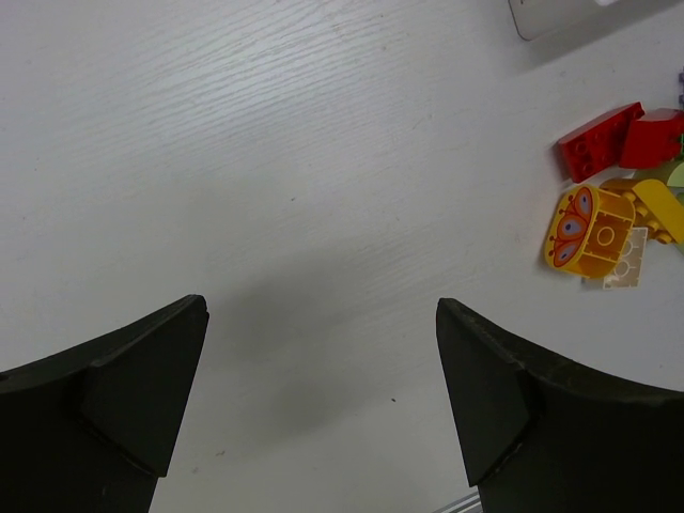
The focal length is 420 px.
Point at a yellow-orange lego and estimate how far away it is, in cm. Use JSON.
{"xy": [592, 223], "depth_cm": 28.0}
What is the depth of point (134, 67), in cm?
25.7
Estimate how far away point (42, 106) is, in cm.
25.3
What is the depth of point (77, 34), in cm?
24.9
